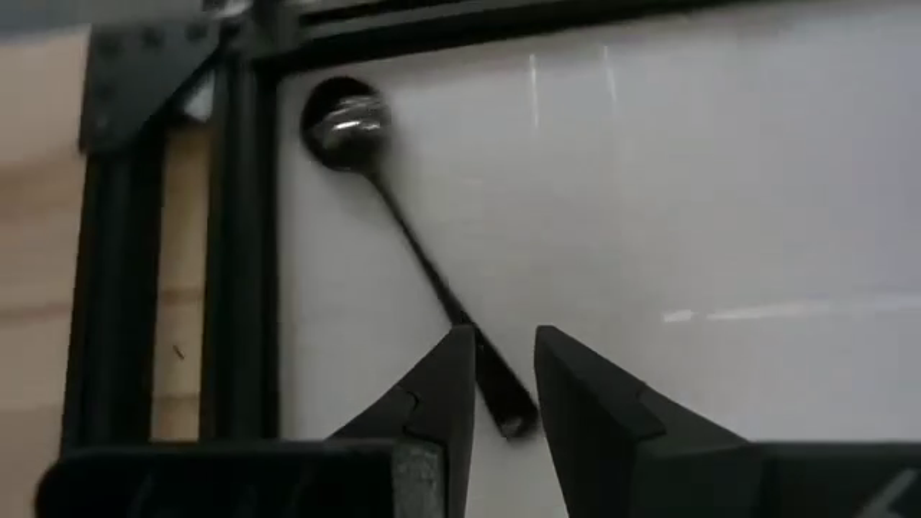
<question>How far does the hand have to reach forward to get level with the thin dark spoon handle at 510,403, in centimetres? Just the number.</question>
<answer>4.8</answer>
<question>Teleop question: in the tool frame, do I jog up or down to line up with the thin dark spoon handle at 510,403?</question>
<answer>down</answer>
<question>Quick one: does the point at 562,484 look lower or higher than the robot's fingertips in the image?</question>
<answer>lower</answer>
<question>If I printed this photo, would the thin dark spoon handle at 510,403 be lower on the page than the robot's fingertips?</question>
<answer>yes</answer>
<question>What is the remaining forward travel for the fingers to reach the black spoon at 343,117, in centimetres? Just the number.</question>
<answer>11.3</answer>
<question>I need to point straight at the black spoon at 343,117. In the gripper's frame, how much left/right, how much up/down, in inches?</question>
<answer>left by 2.5, then up by 1.8</answer>
